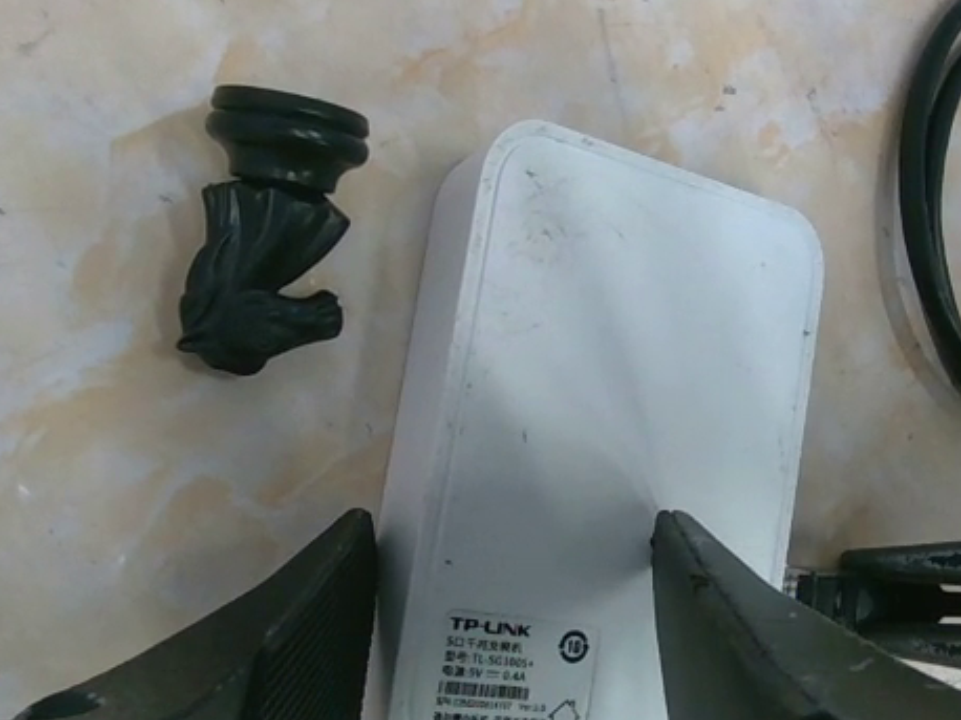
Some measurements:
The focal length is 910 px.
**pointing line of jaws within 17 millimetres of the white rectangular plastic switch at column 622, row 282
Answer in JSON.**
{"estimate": false}

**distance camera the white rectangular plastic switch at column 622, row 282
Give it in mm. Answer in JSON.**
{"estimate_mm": 149}

